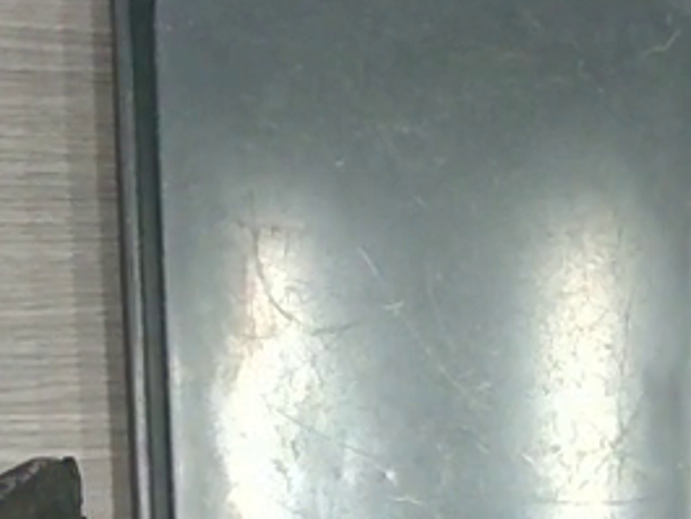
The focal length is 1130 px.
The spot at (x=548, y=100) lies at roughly 42.0cm from the camera.
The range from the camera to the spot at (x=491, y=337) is 42.0cm.
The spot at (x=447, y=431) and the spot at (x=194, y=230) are 11.9cm apart.
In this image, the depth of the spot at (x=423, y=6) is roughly 40.6cm.
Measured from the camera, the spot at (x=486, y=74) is 41.3cm away.
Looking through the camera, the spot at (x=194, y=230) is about 39.2cm away.
